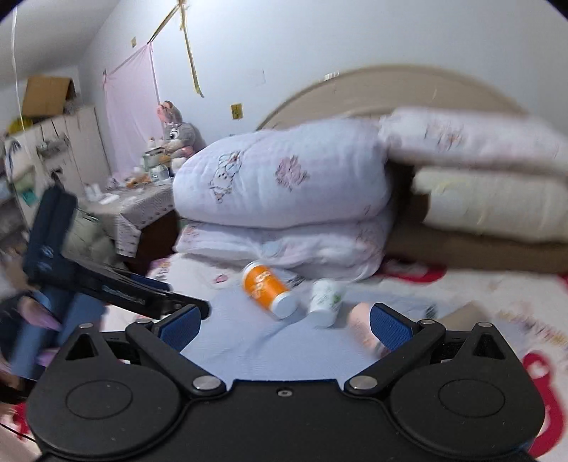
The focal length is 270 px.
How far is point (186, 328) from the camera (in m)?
0.112
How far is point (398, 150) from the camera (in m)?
0.554
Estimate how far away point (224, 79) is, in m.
1.223
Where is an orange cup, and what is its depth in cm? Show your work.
Location: (261, 284)
Opposite edges: (257, 302), (279, 279)
Apparent size = √((279 − 257)² + (302 − 279)²) = 32 px
Physical size ≈ 7.2 cm
Distance from the camera = focal length × physical size ÷ apparent size = 270 × 7.2 ÷ 32 = 60.8 cm
